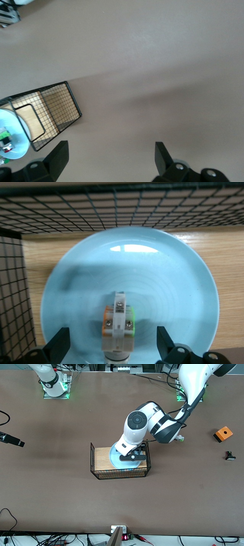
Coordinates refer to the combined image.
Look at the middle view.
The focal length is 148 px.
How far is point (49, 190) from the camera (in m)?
0.068
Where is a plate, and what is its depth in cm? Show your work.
Pixel: (167, 284)
Edge pixels: (43, 295), (218, 295)
Span in pixels = 218 - 43 = 175 px
True span ≈ 18.0 cm
Distance from the camera = focal length · true span / span in pixels = 148 · 18.0 / 175 = 15.2 cm
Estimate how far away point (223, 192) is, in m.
0.077
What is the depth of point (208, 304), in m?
0.163
